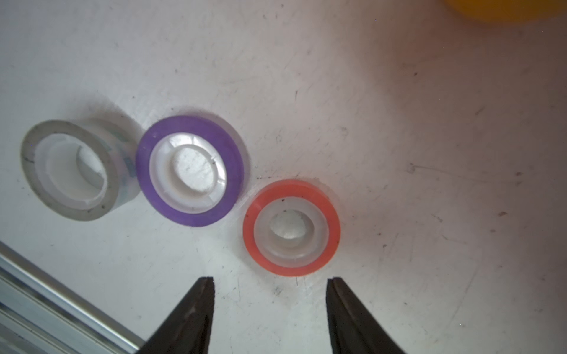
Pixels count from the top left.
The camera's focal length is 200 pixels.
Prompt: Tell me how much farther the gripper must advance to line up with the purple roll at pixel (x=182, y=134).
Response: 1.3 in

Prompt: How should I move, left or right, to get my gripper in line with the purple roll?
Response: Left

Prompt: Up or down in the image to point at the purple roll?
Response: Up

